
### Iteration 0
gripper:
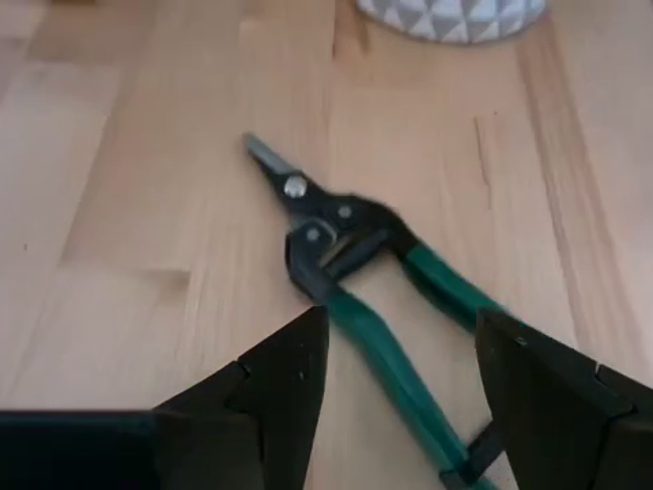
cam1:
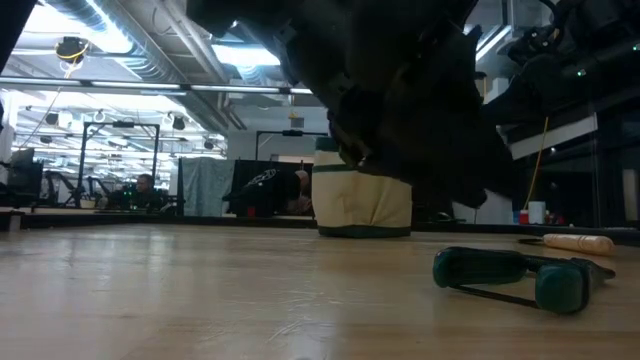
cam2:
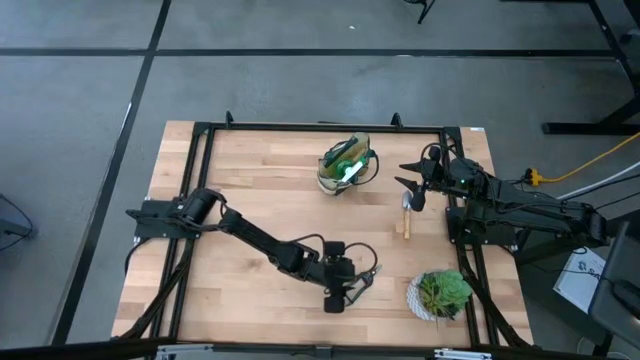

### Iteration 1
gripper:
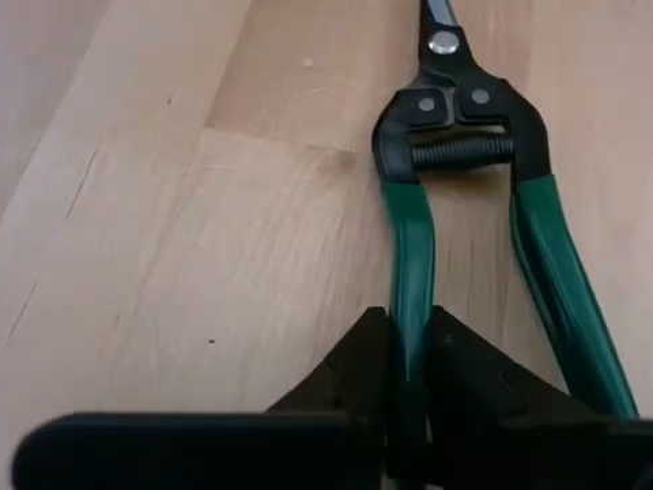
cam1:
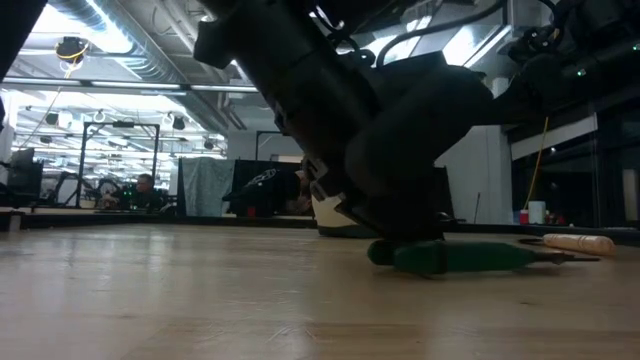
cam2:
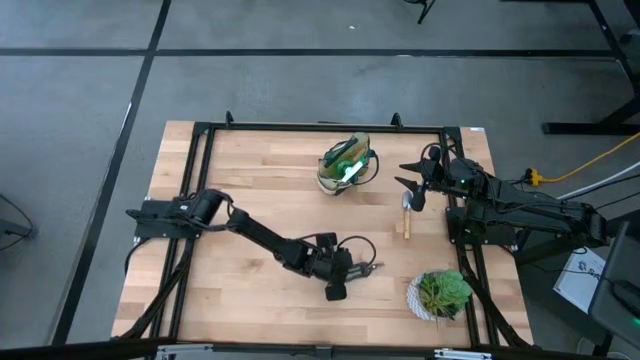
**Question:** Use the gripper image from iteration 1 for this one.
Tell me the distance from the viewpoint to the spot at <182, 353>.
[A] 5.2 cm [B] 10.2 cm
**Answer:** B

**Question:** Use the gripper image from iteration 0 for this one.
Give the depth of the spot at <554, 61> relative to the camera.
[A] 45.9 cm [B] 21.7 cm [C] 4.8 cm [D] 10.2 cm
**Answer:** B

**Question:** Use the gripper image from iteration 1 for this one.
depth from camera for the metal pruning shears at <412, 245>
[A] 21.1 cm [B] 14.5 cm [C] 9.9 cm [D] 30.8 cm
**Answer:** C

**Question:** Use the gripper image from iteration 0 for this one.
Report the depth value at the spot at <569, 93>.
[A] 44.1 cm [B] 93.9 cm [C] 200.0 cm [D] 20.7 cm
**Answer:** D

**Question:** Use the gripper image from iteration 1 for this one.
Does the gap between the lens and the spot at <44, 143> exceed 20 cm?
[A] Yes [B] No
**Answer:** B

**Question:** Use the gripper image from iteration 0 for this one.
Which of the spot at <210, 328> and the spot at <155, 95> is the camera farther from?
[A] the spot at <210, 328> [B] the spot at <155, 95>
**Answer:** B

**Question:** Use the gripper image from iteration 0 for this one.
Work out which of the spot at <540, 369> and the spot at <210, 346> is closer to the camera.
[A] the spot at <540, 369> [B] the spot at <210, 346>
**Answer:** A

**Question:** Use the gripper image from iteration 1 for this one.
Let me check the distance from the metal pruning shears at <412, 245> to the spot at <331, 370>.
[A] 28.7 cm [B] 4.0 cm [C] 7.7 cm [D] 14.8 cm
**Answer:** B

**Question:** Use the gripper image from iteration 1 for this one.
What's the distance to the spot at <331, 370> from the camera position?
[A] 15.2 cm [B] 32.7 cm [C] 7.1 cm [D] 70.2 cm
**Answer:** C

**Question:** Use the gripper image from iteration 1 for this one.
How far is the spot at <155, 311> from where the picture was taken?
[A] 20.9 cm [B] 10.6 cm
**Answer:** B

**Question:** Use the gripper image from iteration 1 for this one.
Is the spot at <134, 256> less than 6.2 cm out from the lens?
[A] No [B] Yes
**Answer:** A

